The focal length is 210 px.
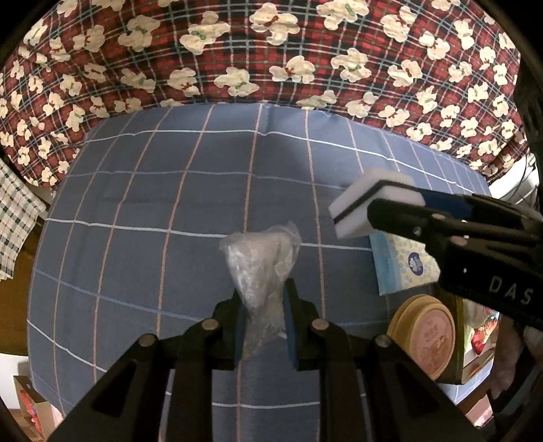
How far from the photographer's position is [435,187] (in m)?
0.325

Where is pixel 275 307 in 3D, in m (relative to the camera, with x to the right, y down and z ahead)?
(0.005, 0.045, 0.119)

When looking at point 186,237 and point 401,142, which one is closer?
point 186,237

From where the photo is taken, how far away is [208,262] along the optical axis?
0.681ft

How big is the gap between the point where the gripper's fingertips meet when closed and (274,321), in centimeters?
2.4

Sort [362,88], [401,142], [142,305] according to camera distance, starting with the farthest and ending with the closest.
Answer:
[401,142], [362,88], [142,305]

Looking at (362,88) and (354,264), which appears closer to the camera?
(354,264)

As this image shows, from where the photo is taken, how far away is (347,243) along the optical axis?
24.1 cm

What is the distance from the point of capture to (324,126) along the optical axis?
33.9 cm

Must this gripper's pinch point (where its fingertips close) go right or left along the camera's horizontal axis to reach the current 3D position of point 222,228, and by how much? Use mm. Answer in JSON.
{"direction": "left", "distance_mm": 48}

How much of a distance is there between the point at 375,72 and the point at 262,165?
27.9 cm

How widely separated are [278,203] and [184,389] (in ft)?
0.751

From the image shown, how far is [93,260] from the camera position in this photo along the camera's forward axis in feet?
0.617

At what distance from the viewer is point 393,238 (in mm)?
198

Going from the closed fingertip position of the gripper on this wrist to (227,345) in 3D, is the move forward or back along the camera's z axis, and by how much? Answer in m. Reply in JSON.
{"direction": "back", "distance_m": 0.061}

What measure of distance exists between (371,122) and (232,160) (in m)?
0.330

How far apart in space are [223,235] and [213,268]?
1.53 inches

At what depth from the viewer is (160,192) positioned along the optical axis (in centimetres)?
23.9

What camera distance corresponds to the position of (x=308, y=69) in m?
0.266

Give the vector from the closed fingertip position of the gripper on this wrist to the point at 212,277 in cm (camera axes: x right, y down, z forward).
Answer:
(-5.4, 1.1, 7.1)

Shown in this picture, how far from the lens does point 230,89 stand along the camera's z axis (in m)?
0.310

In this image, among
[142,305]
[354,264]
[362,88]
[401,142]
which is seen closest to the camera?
[142,305]

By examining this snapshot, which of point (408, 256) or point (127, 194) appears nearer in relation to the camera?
point (408, 256)

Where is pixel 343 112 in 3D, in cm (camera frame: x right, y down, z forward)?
(16.1, -24.7, 36.0)

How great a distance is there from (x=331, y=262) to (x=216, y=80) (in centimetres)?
34.5

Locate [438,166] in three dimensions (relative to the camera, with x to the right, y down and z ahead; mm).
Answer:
(423, -160, 363)

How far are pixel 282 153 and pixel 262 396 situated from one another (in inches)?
12.10
